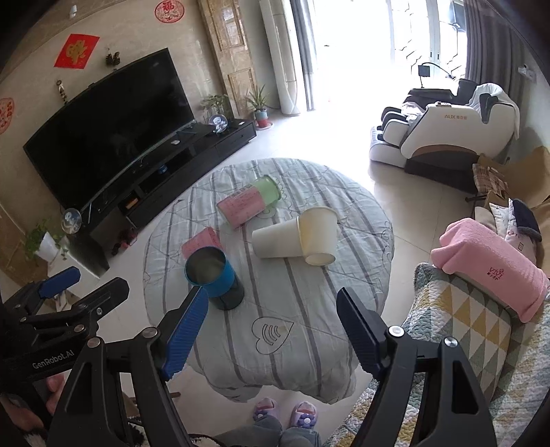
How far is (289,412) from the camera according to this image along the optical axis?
27.77 inches

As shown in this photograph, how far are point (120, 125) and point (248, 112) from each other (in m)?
1.514

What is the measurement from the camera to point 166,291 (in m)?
0.384

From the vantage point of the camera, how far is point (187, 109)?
5.202 ft

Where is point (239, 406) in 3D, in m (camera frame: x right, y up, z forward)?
(-0.150, -0.793, 0.743)

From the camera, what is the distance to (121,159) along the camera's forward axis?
4.456ft

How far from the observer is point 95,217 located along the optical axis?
47.35 inches

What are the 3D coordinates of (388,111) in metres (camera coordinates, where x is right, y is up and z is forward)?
(1.055, 1.120, 1.452)

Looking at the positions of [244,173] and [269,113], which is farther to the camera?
[269,113]

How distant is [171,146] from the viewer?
159.4 centimetres

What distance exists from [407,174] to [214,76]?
2142 mm

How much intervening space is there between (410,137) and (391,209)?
0.586 m

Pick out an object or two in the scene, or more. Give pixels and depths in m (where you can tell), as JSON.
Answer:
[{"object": "grey striped cloth", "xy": [309, 309], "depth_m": 0.323}, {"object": "blue tin cup", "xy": [215, 277]}, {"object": "pink label", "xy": [249, 201], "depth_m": 0.426}, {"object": "pink cup", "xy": [199, 242]}]

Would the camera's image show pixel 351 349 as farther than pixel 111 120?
No

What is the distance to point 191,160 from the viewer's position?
1678mm

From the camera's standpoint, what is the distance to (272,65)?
212.3 centimetres

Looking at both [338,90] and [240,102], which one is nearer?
[240,102]

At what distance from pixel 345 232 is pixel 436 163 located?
155.2 cm
